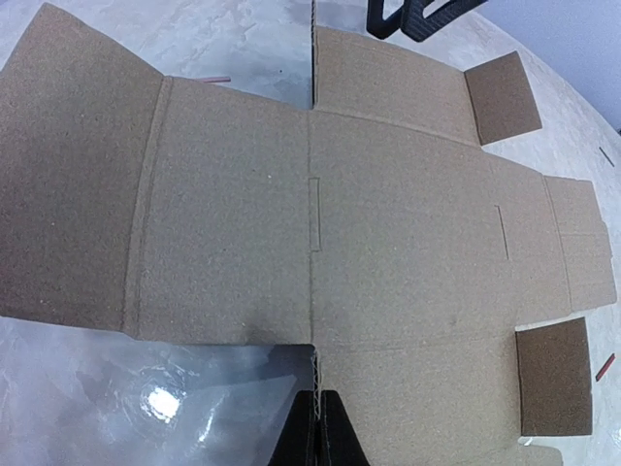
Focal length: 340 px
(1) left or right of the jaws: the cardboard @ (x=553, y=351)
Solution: Right
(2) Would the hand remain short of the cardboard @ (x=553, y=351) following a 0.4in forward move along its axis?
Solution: Yep
